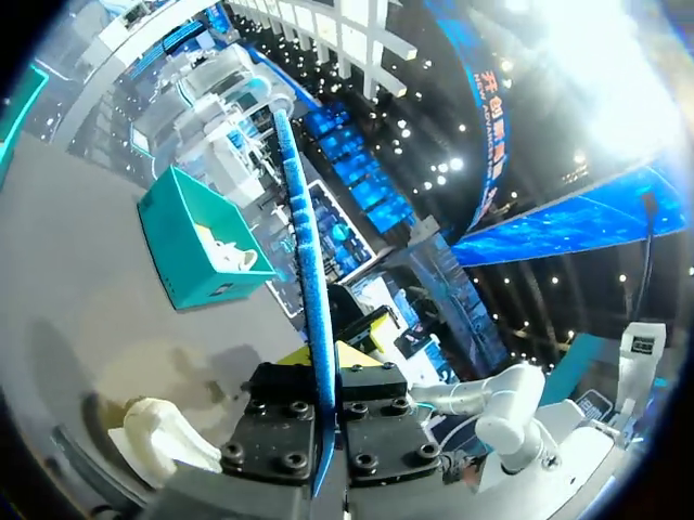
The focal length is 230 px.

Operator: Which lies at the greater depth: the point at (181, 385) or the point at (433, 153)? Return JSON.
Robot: {"answer": "point at (433, 153)"}
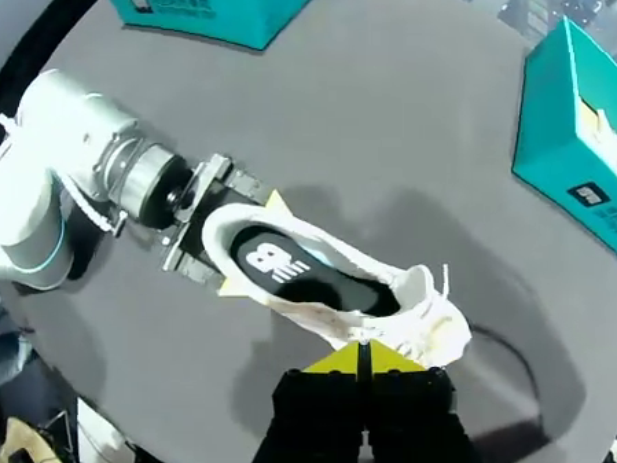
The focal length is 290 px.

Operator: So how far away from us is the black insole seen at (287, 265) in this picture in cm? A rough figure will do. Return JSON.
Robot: {"answer_cm": 29}
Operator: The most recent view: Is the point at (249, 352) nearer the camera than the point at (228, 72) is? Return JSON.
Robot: {"answer": true}
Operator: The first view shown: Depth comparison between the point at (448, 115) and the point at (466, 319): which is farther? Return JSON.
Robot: {"answer": "point at (448, 115)"}
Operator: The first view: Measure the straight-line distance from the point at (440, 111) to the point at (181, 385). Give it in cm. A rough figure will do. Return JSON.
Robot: {"answer_cm": 550}
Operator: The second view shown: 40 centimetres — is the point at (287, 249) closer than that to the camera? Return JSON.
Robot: {"answer": true}
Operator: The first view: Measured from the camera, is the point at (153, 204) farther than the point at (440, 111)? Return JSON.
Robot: {"answer": false}
